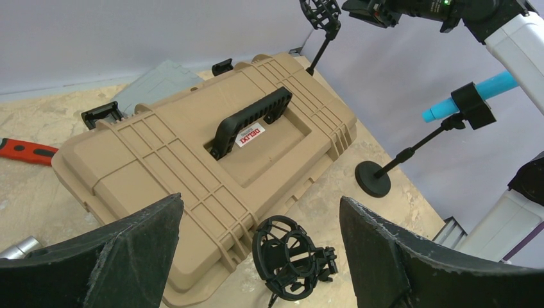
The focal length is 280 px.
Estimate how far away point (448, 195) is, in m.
0.800
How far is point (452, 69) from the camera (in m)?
0.687
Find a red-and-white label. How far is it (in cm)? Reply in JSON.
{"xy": [254, 131], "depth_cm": 43.6}
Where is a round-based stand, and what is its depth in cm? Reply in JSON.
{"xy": [374, 185], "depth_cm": 74.5}
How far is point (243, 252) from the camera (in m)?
0.321
